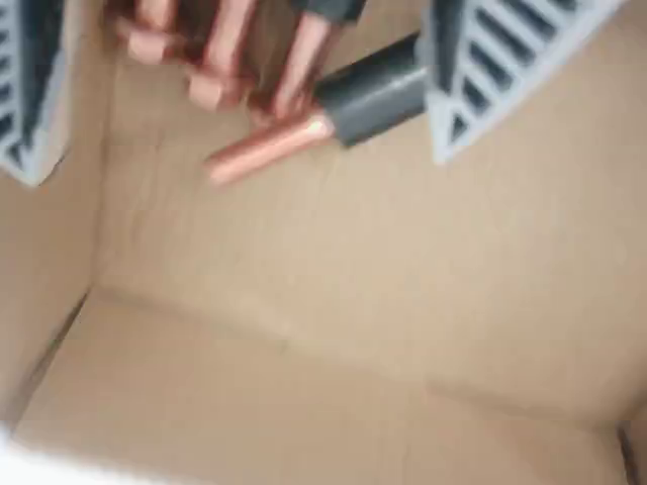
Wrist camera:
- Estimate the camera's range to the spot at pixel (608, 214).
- The spot at pixel (608, 214) sits about 14.3 cm away.
